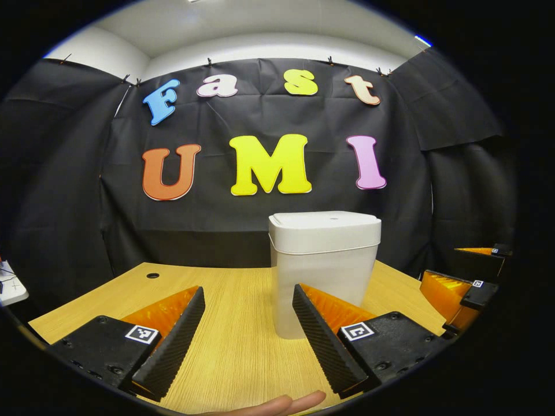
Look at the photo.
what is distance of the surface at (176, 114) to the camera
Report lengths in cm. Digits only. 70.0
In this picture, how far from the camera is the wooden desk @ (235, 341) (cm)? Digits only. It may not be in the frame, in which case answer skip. 27.4
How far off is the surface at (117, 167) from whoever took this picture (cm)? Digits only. 61.4
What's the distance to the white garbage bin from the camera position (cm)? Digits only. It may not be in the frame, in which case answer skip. 26.1
